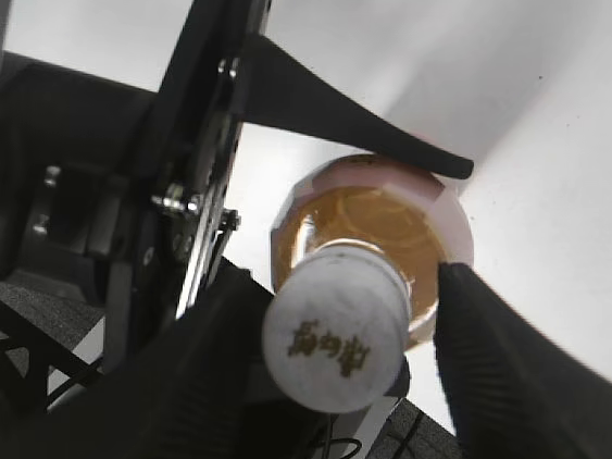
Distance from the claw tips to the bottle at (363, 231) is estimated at 1 inch.
